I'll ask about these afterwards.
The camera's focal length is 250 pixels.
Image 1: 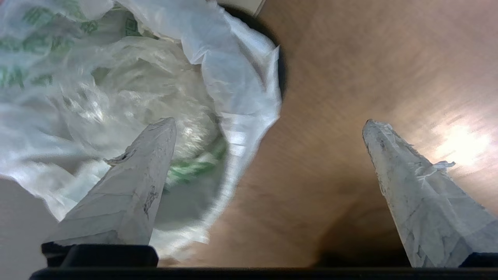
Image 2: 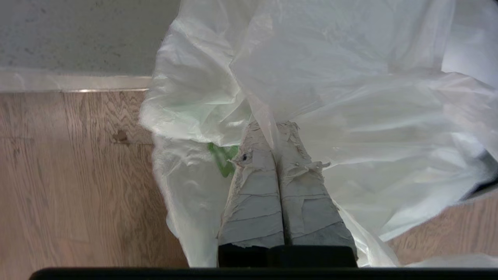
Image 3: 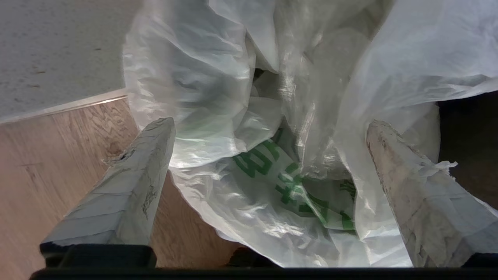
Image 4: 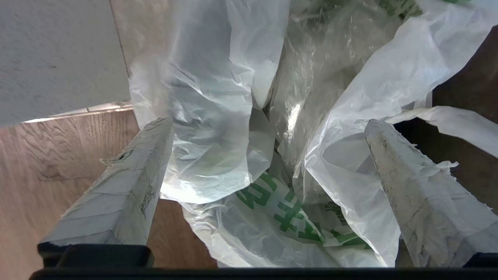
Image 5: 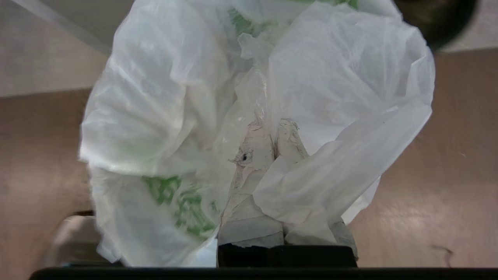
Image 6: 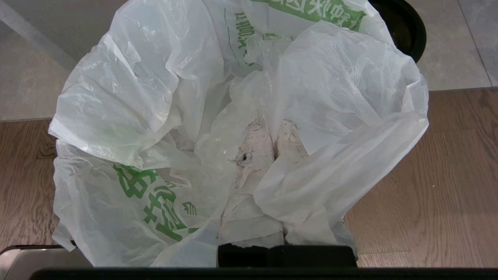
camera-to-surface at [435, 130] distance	74 cm
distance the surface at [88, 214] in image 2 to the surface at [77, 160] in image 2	16 cm
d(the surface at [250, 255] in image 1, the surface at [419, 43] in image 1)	54 cm
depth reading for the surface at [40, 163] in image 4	53 cm
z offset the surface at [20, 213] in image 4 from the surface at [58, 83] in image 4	28 cm
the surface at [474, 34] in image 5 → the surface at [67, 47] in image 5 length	131 cm
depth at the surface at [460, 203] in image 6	69 cm
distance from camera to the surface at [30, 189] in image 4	56 cm
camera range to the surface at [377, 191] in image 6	68 cm
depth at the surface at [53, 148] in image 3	69 cm
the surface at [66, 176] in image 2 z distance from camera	70 cm
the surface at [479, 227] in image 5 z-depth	67 cm
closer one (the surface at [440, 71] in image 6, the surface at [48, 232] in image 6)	The surface at [48, 232] in image 6
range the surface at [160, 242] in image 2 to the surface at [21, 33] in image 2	59 cm
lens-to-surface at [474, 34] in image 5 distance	73 cm
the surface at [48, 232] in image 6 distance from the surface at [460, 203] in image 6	115 cm
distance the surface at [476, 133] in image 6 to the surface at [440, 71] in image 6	23 cm
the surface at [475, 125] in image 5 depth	68 cm
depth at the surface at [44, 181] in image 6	73 cm
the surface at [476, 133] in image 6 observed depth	75 cm
